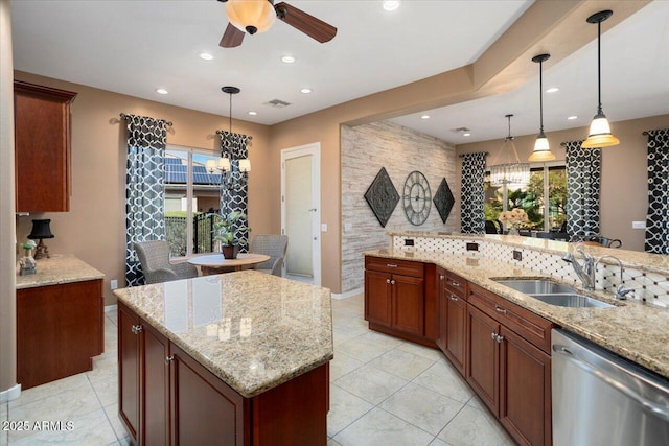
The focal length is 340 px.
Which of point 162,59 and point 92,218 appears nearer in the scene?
point 162,59

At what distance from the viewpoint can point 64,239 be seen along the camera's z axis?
13.2 feet

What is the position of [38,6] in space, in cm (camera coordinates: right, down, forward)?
(-223, -163, 254)

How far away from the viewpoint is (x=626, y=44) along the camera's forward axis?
10.3 feet

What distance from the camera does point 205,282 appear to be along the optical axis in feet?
7.25

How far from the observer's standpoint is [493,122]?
5934mm

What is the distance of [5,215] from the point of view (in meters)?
2.24

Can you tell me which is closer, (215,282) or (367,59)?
(215,282)

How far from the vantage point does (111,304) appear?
4.43 metres

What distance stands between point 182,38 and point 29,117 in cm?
142

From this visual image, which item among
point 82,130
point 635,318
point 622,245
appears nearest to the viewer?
point 635,318

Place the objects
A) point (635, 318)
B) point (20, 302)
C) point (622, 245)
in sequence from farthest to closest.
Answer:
point (622, 245), point (20, 302), point (635, 318)

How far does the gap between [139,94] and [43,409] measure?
3676mm

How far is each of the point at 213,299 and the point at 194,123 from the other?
13.5ft

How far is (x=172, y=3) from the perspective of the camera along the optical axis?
253cm

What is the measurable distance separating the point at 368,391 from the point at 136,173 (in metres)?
3.95

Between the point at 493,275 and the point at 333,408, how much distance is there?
149 centimetres

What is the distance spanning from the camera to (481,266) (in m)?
2.84

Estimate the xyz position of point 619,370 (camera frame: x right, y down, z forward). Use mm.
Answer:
(1053, 545, 1248)

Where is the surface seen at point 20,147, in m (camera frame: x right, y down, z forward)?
(-2.57, -0.62, 2.76)

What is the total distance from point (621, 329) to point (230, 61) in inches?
147

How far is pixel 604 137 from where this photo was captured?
8.86 ft

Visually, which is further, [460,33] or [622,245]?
[622,245]
